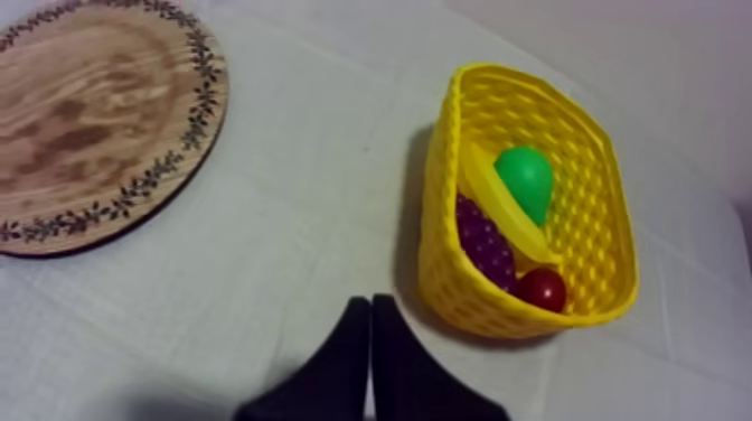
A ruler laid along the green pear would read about 6.6 cm.
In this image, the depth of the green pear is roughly 36.6 cm.
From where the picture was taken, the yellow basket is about 27.3 cm away.
